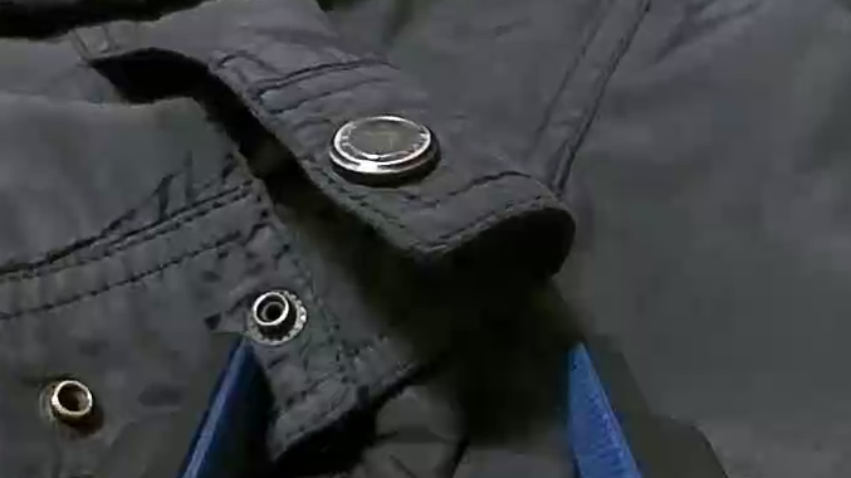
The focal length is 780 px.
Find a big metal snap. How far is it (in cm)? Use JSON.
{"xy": [384, 150], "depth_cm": 11.5}
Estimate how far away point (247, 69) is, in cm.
13.4
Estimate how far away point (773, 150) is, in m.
0.131
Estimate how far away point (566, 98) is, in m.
0.153
